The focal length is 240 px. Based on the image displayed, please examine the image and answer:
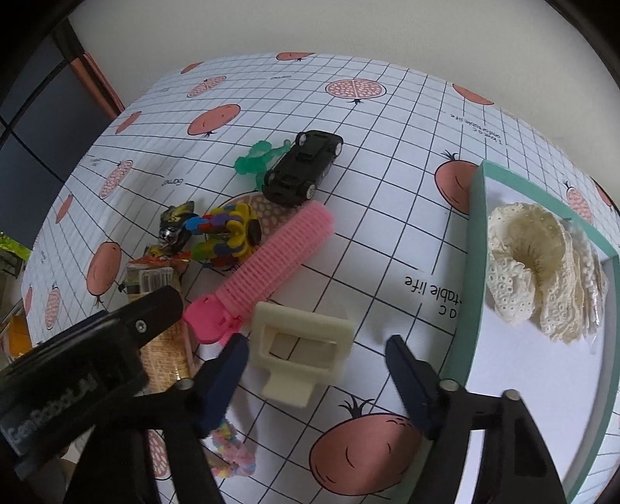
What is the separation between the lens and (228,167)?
20.7 centimetres

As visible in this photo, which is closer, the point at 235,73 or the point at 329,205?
the point at 329,205

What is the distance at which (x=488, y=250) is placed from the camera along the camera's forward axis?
0.378 feet

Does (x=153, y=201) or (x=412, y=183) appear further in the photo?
(x=153, y=201)

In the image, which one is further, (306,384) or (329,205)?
(329,205)

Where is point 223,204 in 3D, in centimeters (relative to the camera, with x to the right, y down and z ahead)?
(-7.6, -5.4, 18.9)

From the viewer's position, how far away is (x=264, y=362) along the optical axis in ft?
0.418

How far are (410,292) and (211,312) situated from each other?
0.403 feet

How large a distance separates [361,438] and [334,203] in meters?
0.160

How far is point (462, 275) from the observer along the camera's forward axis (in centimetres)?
13.7

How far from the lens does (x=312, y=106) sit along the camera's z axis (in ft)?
0.717

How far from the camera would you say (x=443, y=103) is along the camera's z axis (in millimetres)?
197

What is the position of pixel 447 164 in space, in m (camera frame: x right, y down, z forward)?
(0.119, -0.090, 0.169)

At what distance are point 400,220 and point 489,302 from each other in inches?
3.40

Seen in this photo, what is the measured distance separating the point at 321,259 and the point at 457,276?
0.093 meters

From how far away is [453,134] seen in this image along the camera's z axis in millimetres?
179

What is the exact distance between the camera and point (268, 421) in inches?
4.98

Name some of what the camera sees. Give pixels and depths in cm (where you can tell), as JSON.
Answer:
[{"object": "teal tray", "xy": [475, 252], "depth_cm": 12.9}, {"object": "pink hair roller", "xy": [271, 268], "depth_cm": 14.1}, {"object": "green toy soldier", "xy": [258, 157], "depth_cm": 18.6}, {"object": "black toy car", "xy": [306, 167], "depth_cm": 16.1}, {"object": "multicoloured bead ring", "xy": [229, 233]}]
